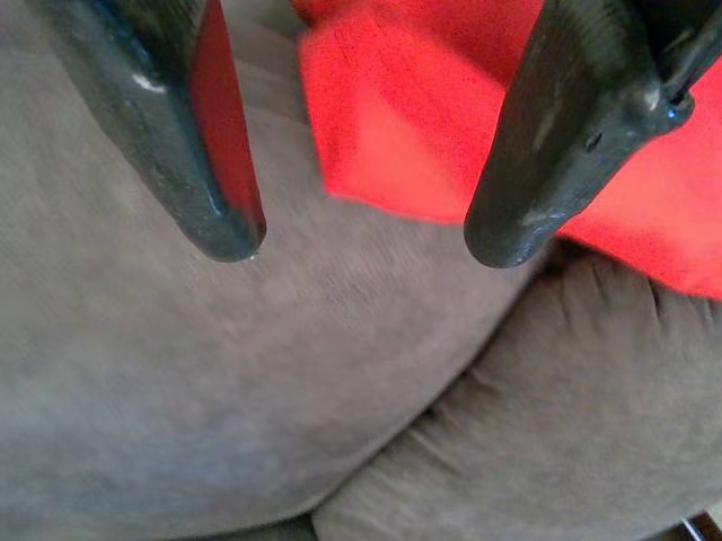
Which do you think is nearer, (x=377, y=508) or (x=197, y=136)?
(x=197, y=136)

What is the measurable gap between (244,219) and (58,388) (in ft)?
0.788

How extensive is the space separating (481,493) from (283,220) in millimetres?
307

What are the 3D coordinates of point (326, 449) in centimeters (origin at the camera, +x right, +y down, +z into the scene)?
(-3.4, 16.3, 40.2)

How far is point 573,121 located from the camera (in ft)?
0.198

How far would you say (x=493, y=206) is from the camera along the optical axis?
0.092 meters

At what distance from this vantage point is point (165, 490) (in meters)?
0.370

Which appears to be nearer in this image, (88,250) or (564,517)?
(88,250)

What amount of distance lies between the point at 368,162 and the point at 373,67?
0.131 feet

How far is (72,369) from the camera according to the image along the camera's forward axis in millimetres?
249

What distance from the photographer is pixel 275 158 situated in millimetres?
242

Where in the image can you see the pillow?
[451, 125]

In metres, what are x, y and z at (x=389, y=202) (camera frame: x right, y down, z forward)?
(0.013, -0.034, 0.225)

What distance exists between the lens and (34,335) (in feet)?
0.756

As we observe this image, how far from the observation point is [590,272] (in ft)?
1.042

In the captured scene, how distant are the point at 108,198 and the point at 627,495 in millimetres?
413

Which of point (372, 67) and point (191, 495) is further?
point (191, 495)

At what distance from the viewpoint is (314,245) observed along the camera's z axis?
0.262 metres
